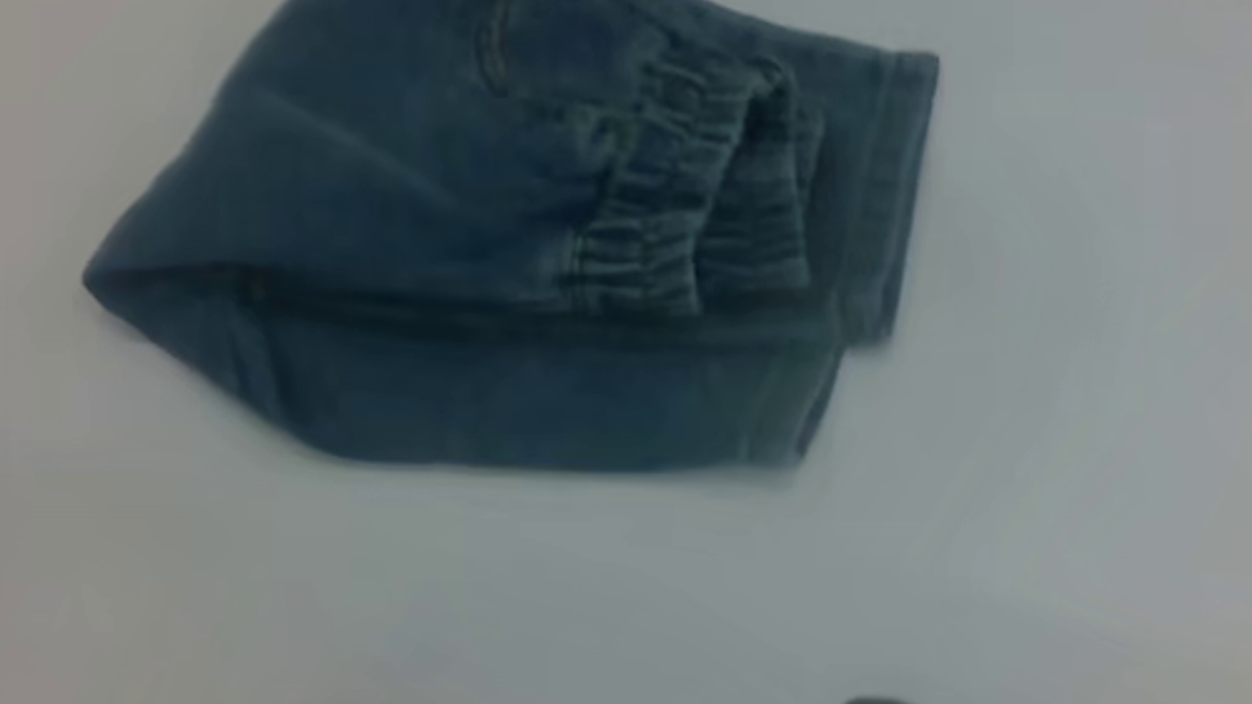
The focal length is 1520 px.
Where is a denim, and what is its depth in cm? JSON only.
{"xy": [514, 206], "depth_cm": 56.2}
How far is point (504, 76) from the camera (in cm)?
59.5
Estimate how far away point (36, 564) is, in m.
0.51
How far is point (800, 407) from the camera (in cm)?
54.8
